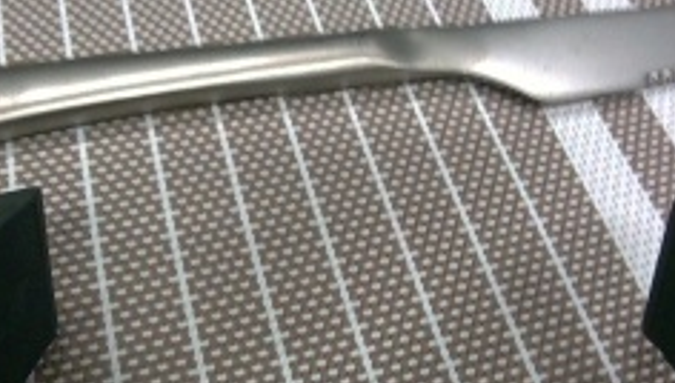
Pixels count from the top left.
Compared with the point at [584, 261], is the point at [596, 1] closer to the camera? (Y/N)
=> N
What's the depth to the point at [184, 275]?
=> 0.103 meters
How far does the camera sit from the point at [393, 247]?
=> 0.111 meters
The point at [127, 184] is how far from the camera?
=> 0.110 meters
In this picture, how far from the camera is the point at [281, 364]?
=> 0.099 meters
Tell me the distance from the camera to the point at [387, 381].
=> 0.100 meters
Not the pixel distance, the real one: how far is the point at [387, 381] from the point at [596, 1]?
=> 0.101 meters
